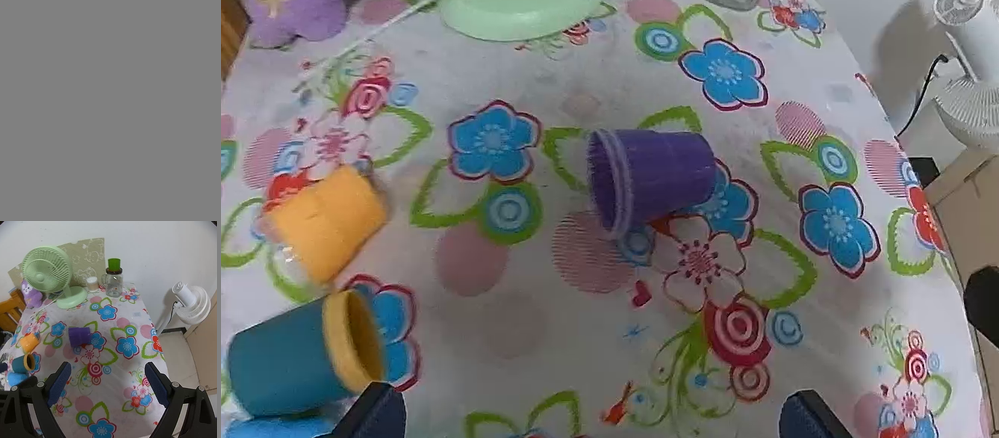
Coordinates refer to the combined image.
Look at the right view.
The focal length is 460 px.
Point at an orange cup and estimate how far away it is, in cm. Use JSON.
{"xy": [328, 221], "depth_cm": 26.6}
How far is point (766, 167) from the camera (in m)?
0.356
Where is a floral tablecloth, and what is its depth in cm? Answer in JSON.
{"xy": [555, 304], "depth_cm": 30.8}
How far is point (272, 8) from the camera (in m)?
0.342
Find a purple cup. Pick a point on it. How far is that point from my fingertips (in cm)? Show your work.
Where the fingertips would meet: pixel (587, 374), depth ~ 13.1 cm
Purple cup: pixel (649, 184), depth ~ 27.7 cm
Ahead = object depth - fingertip depth = 27.7 - 13.1 = 14.6 cm
Right of the fingertips ~ 3.7 cm
Down from the fingertips ~ -7.8 cm
Straight-line distance = sqrt(ahead**2 + right**2 + down**2) = sqrt(14.6**2 + 3.7**2 + (-7.8)**2) = 17.0 cm
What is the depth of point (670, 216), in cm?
33.5
